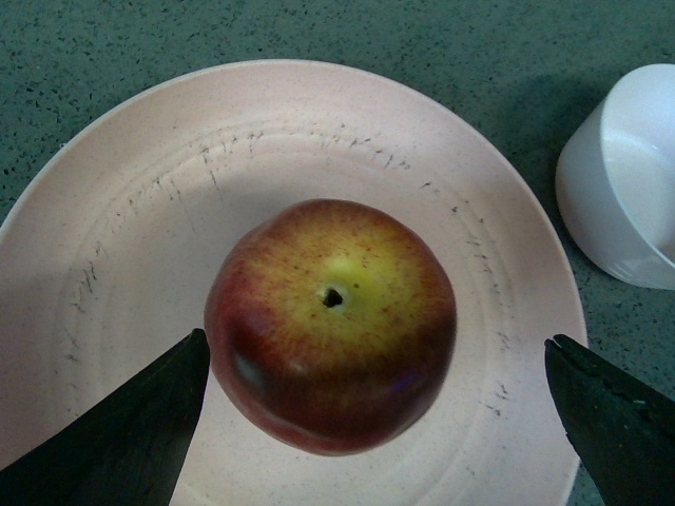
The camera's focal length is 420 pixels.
Input: Is the gripper to the left of the bowl at 627,242 in the image?
[A] No [B] Yes
Output: B
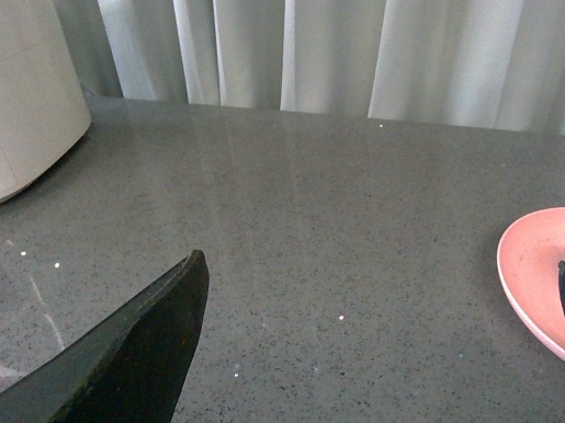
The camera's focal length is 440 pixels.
Input: Is the gripper to the left of the plate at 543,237 in the image?
[A] No [B] Yes
Output: B
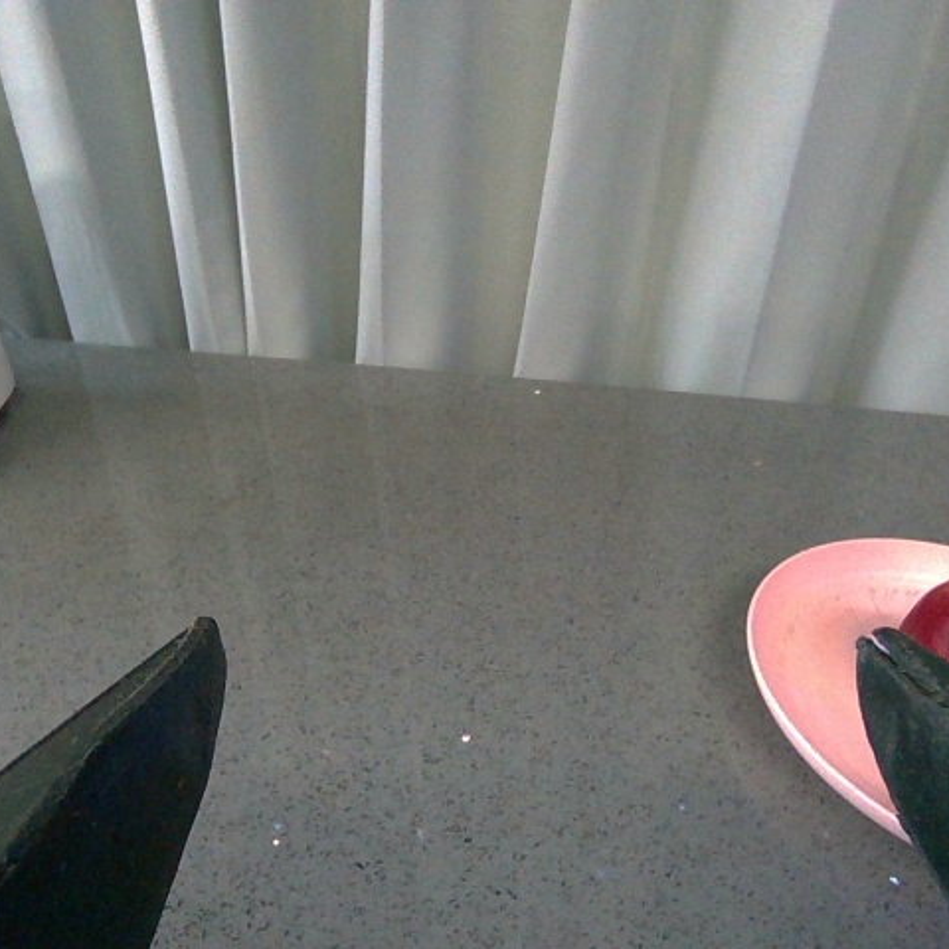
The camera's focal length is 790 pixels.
Input: Is the gripper to the left of the plate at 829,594 in the image?
[A] No [B] Yes
Output: B
